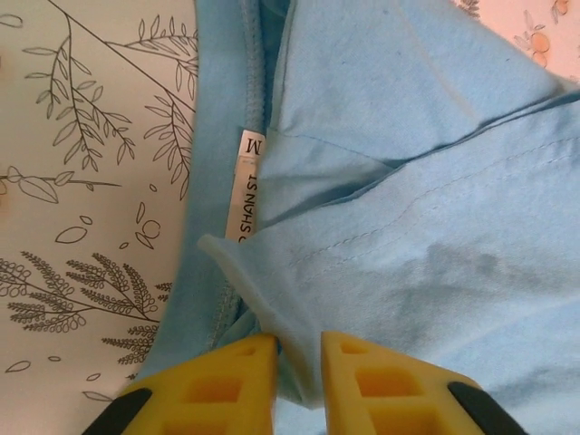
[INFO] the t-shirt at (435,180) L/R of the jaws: right
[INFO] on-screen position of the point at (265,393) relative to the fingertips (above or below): below
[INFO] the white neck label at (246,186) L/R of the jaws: left
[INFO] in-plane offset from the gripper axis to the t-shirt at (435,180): 5 centimetres right, 3 centimetres up
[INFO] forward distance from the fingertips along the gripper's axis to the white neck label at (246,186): 5 centimetres
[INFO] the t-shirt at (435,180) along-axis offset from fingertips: 6 centimetres
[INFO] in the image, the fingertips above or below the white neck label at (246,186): below
